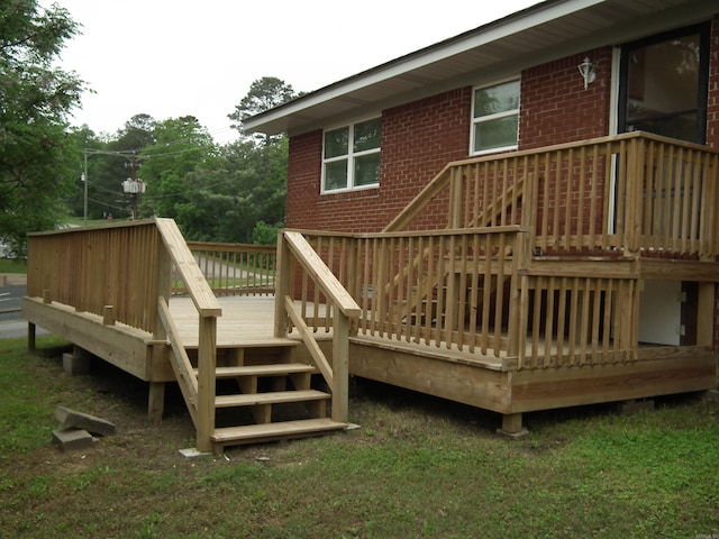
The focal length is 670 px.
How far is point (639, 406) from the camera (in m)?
5.73
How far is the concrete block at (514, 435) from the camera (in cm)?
494.5
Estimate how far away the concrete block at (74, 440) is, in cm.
460.5
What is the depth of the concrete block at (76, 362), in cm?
748.4
